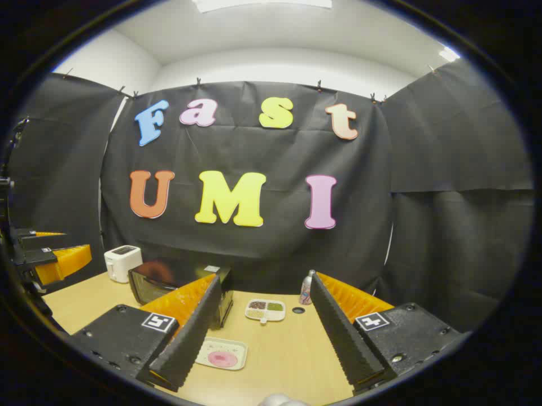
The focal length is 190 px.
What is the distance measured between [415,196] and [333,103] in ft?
2.78

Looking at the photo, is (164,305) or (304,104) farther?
(304,104)

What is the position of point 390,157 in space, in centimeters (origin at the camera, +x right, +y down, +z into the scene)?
(76.8, -33.6, 94.0)

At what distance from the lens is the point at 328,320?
8.8 cm

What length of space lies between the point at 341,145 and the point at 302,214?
526 millimetres

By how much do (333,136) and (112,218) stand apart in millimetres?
1589

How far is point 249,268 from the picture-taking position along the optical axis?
912mm

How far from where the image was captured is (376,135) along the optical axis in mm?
974

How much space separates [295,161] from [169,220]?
80.8cm

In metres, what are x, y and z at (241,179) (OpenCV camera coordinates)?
(-0.154, -0.146, 0.955)

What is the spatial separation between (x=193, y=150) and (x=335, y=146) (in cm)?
82.6

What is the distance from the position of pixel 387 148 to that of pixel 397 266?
81.7 cm

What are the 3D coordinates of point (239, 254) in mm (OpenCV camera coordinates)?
(-167, 309, 914)

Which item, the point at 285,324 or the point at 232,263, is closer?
the point at 285,324

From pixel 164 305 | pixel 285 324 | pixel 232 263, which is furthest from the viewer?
pixel 232 263

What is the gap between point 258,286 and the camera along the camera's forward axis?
906 millimetres

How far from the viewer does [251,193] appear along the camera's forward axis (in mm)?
949

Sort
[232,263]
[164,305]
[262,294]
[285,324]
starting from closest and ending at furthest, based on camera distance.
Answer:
[164,305] → [285,324] → [262,294] → [232,263]

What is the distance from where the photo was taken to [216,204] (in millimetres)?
942

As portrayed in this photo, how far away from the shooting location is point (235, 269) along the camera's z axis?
91.3 centimetres

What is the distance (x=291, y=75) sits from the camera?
1.04m

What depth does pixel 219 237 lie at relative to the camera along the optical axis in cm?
92.6

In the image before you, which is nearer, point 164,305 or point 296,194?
point 164,305
